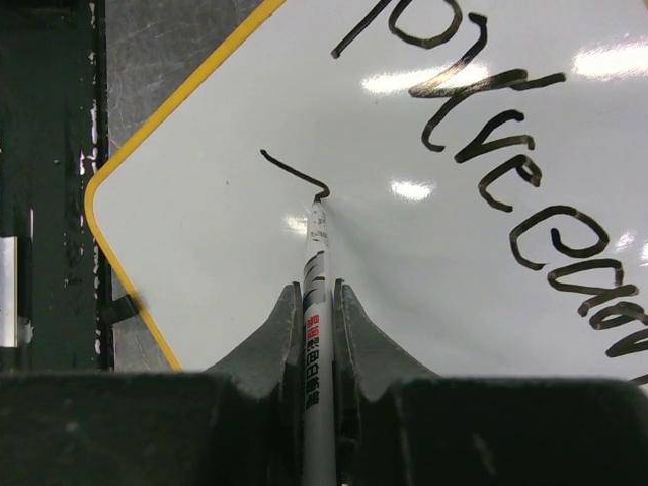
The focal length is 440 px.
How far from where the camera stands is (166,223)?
0.237m

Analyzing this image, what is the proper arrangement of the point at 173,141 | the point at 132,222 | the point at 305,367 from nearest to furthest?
the point at 305,367
the point at 173,141
the point at 132,222

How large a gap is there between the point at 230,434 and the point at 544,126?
0.148 meters

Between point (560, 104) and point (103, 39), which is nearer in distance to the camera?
point (560, 104)

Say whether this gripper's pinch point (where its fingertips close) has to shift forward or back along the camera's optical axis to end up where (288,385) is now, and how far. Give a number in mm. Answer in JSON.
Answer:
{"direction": "back", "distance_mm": 64}

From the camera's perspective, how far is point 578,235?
6.10 inches

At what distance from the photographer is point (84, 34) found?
11.69 inches

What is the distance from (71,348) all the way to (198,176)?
0.153 m

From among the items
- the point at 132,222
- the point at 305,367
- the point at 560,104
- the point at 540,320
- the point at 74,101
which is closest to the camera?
the point at 305,367

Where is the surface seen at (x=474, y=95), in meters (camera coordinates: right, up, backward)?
(0.054, 0.053, -0.157)

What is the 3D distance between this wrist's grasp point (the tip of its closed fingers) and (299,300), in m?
0.025

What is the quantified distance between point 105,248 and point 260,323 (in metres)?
0.112

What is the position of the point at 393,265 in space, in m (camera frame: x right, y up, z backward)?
(0.030, -0.010, -0.188)

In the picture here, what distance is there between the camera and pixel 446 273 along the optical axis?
179 mm

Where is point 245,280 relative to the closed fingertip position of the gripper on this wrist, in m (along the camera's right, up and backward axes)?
(-0.039, -0.002, -0.075)

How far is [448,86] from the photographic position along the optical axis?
0.160 m

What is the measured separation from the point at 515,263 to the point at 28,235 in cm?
28.7

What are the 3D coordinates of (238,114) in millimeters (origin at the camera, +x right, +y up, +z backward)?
(-39, 58, -200)

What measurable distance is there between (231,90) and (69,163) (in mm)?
156

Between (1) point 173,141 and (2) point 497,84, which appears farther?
(1) point 173,141

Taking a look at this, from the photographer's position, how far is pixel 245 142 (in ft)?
0.664

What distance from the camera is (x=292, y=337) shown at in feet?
0.319

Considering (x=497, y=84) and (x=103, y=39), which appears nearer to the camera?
(x=497, y=84)

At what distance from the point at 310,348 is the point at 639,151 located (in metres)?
0.125

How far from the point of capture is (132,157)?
0.234 m

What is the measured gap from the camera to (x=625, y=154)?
143mm

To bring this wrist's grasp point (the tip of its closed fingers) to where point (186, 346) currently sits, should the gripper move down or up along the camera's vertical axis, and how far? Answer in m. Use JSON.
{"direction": "down", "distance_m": 0.044}
